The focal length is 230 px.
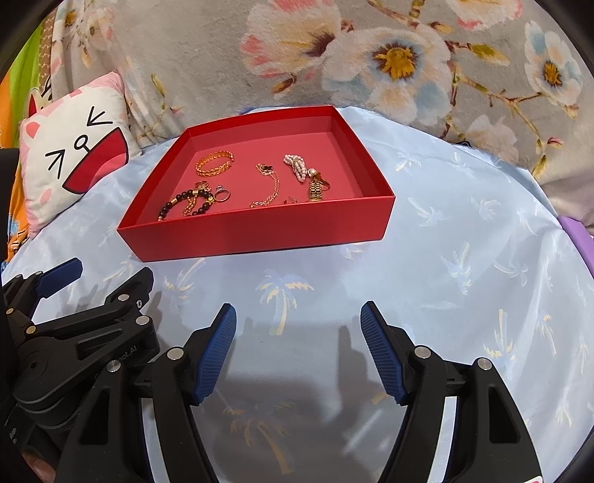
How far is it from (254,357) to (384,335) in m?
0.087

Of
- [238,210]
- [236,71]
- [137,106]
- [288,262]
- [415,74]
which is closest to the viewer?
[238,210]

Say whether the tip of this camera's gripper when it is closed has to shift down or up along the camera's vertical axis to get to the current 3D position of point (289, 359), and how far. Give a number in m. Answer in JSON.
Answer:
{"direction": "down", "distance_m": 0.032}

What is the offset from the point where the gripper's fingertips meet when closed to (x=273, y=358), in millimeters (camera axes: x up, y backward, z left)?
(-32, -4, 17)

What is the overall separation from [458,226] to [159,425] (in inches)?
10.73

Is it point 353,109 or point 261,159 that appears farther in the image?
point 353,109

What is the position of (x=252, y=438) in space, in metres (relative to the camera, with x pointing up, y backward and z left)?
(-0.106, -0.095, 0.026)

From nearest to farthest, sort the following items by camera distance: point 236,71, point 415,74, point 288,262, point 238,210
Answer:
point 238,210 → point 288,262 → point 415,74 → point 236,71

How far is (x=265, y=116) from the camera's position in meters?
0.318

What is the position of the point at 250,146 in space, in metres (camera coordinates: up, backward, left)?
(0.163, -0.333, 0.076)

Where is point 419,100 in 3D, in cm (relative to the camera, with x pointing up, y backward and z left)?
(25.0, -28.7, -20.3)

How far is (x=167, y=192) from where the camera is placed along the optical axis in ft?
0.852

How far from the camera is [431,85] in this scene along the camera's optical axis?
25.4cm

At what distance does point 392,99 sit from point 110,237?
0.479 meters

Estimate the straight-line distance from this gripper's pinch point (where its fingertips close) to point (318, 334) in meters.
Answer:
0.027

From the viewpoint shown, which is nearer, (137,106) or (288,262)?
(288,262)

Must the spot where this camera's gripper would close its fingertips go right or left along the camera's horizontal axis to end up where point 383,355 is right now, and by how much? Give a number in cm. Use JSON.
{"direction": "right", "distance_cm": 3.3}

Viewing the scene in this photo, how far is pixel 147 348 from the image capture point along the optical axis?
8.7 cm

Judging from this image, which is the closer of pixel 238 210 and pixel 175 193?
pixel 238 210

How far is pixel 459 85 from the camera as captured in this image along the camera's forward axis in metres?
0.229

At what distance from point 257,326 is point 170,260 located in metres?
0.115

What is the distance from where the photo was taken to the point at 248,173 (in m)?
0.283

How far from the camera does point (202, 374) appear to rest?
0.067 m

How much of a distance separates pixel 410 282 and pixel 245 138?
0.326 meters

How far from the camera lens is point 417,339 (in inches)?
5.30

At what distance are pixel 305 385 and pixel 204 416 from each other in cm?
6.6

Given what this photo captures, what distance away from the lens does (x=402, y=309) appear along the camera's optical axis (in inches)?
6.00
